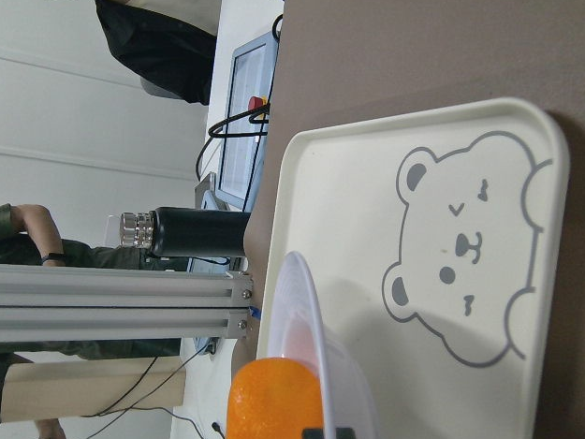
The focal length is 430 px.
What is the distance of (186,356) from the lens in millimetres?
1079

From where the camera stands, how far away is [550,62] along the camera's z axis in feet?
0.625

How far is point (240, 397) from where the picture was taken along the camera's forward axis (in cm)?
19.2

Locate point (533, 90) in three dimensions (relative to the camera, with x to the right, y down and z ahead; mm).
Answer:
(110, -59, 197)

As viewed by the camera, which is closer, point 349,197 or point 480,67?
point 480,67

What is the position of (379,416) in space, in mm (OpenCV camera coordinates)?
(53, 121, 266)

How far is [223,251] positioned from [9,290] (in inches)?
11.62

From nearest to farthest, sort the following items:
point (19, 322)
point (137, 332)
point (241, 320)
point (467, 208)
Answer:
point (467, 208) < point (19, 322) < point (137, 332) < point (241, 320)

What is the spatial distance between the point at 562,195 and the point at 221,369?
0.758 m

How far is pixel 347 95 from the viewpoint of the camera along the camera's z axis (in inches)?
13.31

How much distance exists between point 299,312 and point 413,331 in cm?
6.6

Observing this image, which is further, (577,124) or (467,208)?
(467,208)

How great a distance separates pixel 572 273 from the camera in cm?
17.3

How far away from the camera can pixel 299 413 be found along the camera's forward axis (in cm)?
17.4

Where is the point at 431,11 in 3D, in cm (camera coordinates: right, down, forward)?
(8.5, -12.6, 26.2)

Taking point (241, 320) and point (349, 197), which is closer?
point (349, 197)

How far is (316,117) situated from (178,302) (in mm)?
226

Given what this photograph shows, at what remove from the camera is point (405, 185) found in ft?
0.872

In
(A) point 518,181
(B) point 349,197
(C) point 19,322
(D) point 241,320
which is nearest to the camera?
(A) point 518,181

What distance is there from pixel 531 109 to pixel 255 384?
17.0 cm

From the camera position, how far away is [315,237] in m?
0.358

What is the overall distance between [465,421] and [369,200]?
0.476 ft

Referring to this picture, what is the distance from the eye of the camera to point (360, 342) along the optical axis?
11.44 inches
